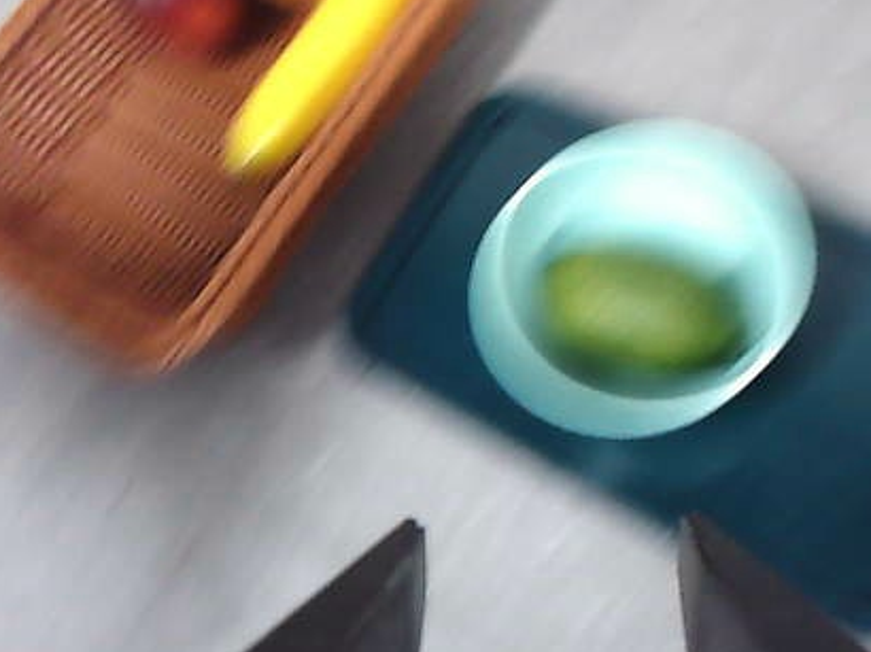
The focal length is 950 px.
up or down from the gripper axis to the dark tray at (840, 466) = down
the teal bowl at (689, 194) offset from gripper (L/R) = 2.2 inches right
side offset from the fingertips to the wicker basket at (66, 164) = 9.5 inches left
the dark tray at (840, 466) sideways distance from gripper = 4.5 inches right
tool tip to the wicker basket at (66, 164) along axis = 14.7 inches
